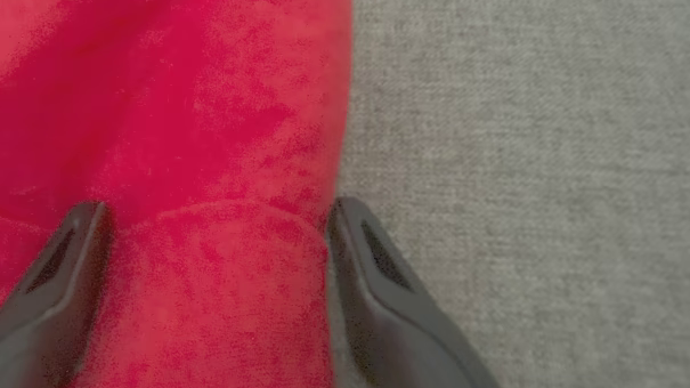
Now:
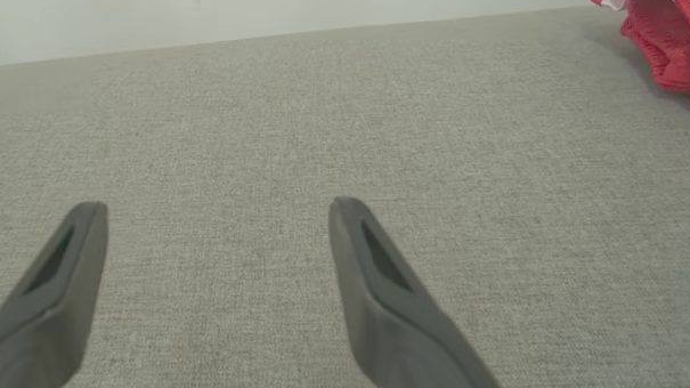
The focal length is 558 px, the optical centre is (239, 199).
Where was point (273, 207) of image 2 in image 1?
[373, 161]
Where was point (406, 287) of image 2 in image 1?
on the gripper
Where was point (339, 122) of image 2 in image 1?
out of view
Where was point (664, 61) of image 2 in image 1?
out of view
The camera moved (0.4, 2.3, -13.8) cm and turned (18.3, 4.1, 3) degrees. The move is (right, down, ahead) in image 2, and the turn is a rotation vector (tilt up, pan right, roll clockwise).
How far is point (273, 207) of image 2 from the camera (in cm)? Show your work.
Same point in image 1: (373, 161)
Lens distortion: small
Corrected for the turn = (373, 161) rotated by (-18.3, -4.1, -3) degrees = (337, 335)
Shift in y = 335 - 207 = 128 px
Pixels from centre = 335 - 199 = 136 px
Depth = (focal length * move down - pixels from centre * move ahead) / shift = (558 * 2.3 - 136 * (-13.8)) / 128 = (1283.4 - (-1876.8)) / 128 = 3160.2 / 128 = 24.7 cm
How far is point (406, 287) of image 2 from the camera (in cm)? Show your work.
Same point in image 1: it moves with the camera, so can't triangulate
Depth by eye ≈ 8.9 cm
